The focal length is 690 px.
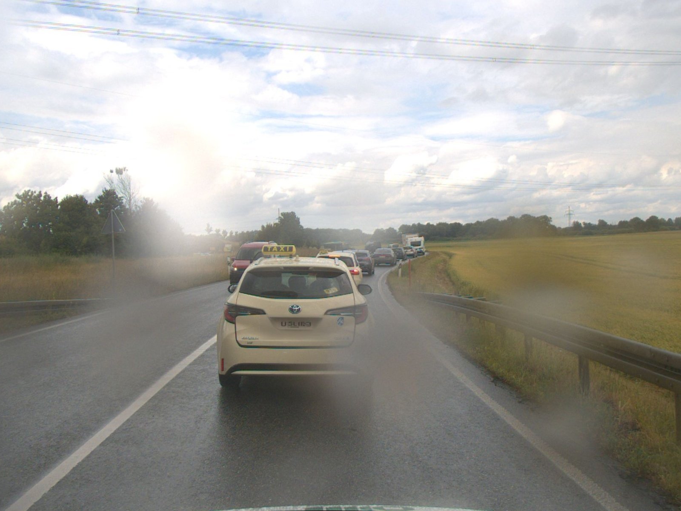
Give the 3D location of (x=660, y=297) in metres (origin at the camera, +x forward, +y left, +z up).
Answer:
(27.13, -12.48, -1.58)

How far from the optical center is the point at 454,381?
825cm

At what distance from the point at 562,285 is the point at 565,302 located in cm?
1098

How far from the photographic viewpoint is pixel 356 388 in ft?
23.3

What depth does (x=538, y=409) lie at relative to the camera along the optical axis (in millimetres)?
7035

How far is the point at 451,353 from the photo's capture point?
10720 mm

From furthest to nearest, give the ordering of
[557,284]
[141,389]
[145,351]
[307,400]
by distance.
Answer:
[557,284] → [145,351] → [141,389] → [307,400]

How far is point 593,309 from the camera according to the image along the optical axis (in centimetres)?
2320

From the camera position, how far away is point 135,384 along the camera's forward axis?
786 centimetres

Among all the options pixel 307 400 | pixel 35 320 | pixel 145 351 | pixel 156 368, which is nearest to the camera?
pixel 307 400

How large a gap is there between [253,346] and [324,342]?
707mm

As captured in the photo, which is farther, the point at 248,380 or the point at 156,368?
the point at 156,368

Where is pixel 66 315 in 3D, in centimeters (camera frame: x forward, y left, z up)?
(1576, 634, -132)

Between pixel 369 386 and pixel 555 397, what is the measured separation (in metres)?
1.86

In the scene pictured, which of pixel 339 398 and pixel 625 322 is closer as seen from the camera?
pixel 339 398

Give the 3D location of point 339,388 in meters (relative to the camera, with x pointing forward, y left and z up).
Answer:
(7.19, 0.01, -1.32)

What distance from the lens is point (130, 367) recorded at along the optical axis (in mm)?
9070

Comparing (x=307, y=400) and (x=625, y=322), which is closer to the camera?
(x=307, y=400)

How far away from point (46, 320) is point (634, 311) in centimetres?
1806

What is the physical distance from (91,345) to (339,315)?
545cm

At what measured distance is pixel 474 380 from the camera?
27.5 feet

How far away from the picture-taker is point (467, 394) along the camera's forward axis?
750 cm

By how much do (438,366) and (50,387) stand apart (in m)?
4.99
